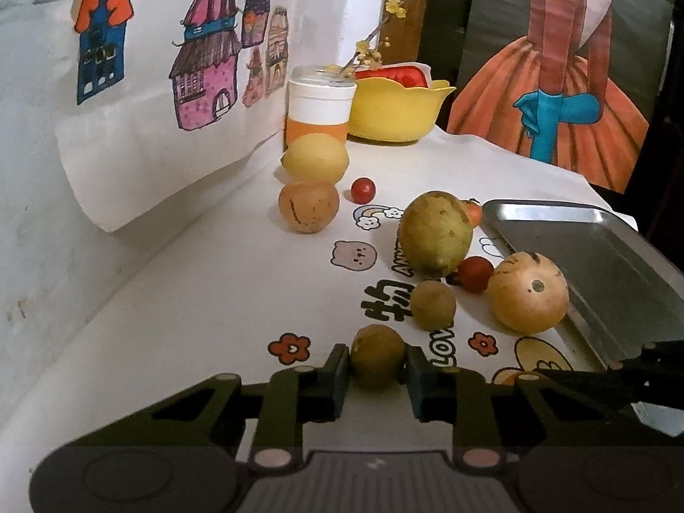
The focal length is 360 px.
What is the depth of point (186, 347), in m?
0.162
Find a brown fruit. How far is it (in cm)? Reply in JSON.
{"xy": [308, 205], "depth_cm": 24.9}
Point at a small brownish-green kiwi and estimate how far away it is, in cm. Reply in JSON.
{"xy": [377, 355], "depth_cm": 15.1}
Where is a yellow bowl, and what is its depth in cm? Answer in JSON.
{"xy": [388, 112], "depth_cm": 45.5}
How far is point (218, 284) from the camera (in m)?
0.207
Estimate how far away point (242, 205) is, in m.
0.293
